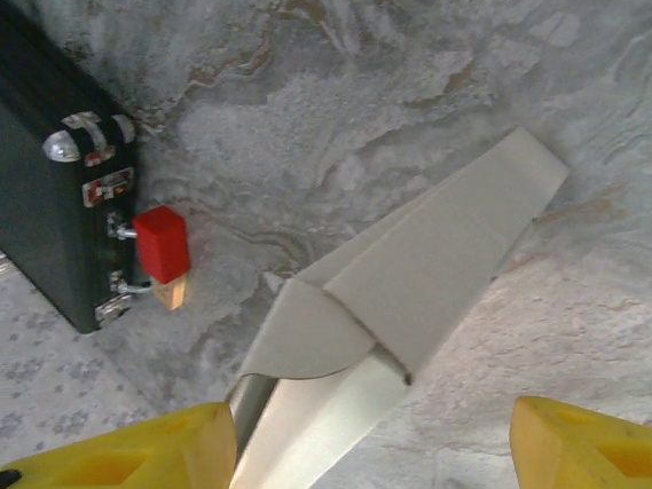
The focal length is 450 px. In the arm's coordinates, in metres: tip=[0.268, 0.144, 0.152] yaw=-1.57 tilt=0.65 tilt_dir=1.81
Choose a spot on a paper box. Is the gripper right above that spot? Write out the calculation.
Paper box: pixel (352, 329)
Spot straight below the gripper: (395, 395)
Offset right in the image: about -0.012 m
Offset up in the image: about 0.013 m
Image right, in the arm's axes = (cos(yaw), sin(yaw)) = (cos(-1.57), sin(-1.57)) = (0.001, -1.000)
Image up, in the arm's axes = (-sin(yaw), cos(yaw)) = (1.000, 0.001)
Move = offset right * image right + offset up * image up = -0.012 * (0.001, -1.000) + 0.013 * (1.000, 0.001) = (0.013, 0.012) m
New position = tip + move = (0.268, 0.144) + (0.013, 0.012) = (0.281, 0.156) m
Length of the move = sqrt(0.013^2 + 0.012^2) = 0.018 m
Lined up (within 0.02 m)? 0.018 < 0.02, so yes
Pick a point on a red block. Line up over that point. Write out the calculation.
Red block: pixel (162, 228)
Spot straight below the gripper: (395, 395)
Offset right in the image: about -0.291 m
Offset up in the image: about -0.103 m (as if seen from straight overhead; perspective puts the point's pixel above the landing spot)
Image right, in the arm's axes = (cos(yaw), sin(yaw)) = (cos(-1.57), sin(-1.57)) = (0.001, -1.000)
Image up, in the arm's axes = (-sin(yaw), cos(yaw)) = (1.000, 0.001)
Move = offset right * image right + offset up * image up = -0.291 * (0.001, -1.000) + (-0.103) * (1.000, 0.001) = (-0.103, 0.291) m
New position = tip + move = (0.268, 0.144) + (-0.103, 0.291) = (0.165, 0.435) m
Length of the move = sqrt((-0.103)^2 + 0.291^2) = 0.309 m
Lined up before moving (within 0.02 m)? 0.309 >= 0.02, so no
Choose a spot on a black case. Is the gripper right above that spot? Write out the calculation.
Black case: pixel (67, 140)
Spot straight below the gripper: (395, 395)
Offset right in the image: about -0.309 m
Offset up in the image: about -0.020 m (as if seen from straight overhead; perspective puts the point's pixel above the landing spot)
Image right, in the arm's axes = (cos(yaw), sin(yaw)) = (cos(-1.57), sin(-1.57)) = (0.001, -1.000)
Image up, in the arm's axes = (-sin(yaw), cos(yaw)) = (1.000, 0.001)
Move = offset right * image right + offset up * image up = -0.309 * (0.001, -1.000) + (-0.020) * (1.000, 0.001) = (-0.020, 0.309) m
New position = tip + move = (0.268, 0.144) + (-0.020, 0.309) = (0.248, 0.453) m
Length of the move = sqrt((-0.020)^2 + 0.309^2) = 0.310 m
Lined up (within 0.02 m)? 0.310 >= 0.02, so no
